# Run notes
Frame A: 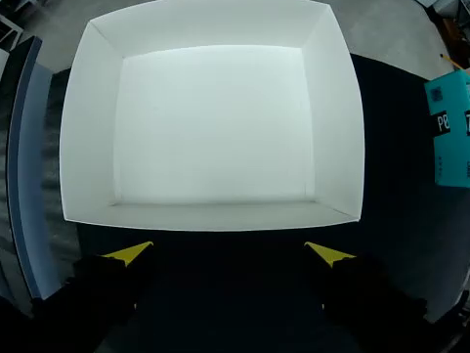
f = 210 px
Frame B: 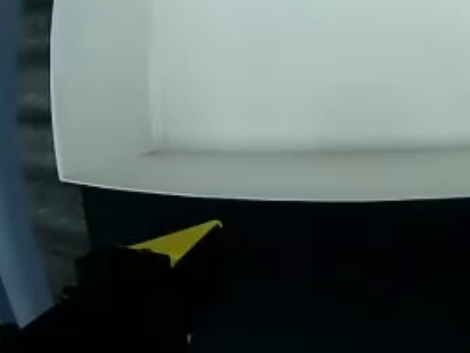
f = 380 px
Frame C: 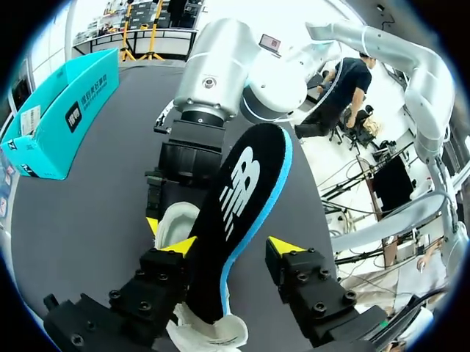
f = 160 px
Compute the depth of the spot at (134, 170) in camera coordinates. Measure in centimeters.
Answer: 27.3
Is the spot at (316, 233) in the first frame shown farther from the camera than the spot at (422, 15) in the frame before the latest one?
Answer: yes
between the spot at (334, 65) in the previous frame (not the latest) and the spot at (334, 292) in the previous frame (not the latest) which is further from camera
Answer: spot at (334, 292) in the previous frame (not the latest)
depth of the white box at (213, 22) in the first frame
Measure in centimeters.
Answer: 26.6
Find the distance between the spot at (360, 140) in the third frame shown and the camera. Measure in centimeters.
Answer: 272.9
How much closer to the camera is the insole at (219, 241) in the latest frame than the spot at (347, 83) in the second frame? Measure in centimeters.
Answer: 22.1
